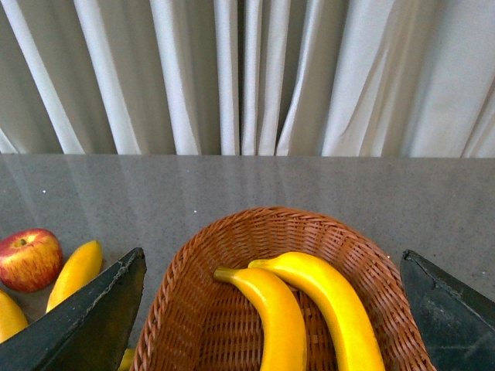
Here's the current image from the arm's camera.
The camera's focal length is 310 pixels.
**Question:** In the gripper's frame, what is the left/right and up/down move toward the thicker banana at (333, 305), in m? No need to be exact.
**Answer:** 0.07 metres to the right / 0.17 metres down

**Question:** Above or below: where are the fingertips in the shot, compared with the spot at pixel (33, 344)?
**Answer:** above

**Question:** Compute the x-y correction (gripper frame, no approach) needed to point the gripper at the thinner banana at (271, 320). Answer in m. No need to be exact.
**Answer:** 0.01 metres to the right / 0.18 metres down

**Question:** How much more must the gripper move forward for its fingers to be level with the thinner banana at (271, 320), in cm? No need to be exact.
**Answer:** 11 centimetres

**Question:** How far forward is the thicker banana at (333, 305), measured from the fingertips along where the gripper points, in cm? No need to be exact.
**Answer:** 12 centimetres

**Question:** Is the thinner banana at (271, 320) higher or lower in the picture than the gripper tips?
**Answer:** lower

